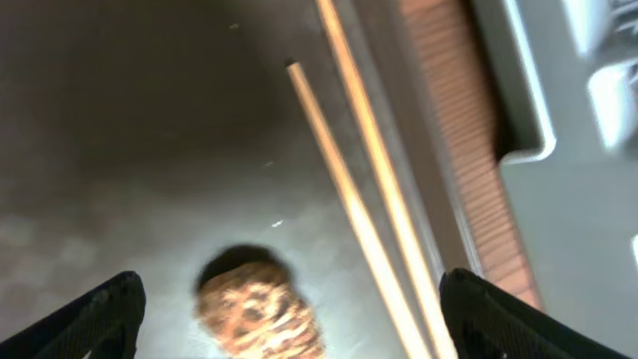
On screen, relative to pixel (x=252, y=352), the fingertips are higher.
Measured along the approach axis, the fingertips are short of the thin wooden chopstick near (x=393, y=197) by 3.2 in.
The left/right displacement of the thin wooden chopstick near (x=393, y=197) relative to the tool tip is 2.0 in to the right.
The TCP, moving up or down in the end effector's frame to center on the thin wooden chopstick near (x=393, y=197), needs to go 0.9 in down.
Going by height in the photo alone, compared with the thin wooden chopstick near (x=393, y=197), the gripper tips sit lower.
